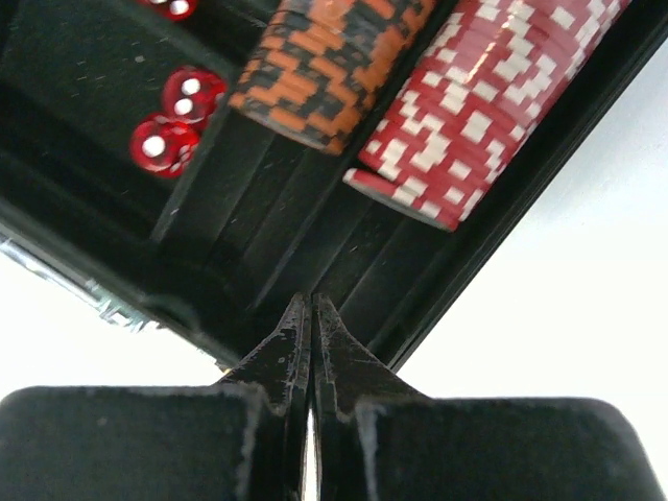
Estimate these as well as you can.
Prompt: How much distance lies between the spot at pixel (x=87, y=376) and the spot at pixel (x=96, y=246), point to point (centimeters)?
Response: 9.5 cm.

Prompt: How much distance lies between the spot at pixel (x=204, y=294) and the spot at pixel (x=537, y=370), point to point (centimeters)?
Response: 13.7 cm.

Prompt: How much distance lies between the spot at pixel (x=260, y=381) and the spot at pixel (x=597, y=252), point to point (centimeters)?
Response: 14.8 cm.

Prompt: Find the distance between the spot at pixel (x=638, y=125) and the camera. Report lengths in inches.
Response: 6.2 in.

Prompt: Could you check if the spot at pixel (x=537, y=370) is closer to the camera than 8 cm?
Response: Nope.

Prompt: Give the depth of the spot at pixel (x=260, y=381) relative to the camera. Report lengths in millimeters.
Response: 78 mm.

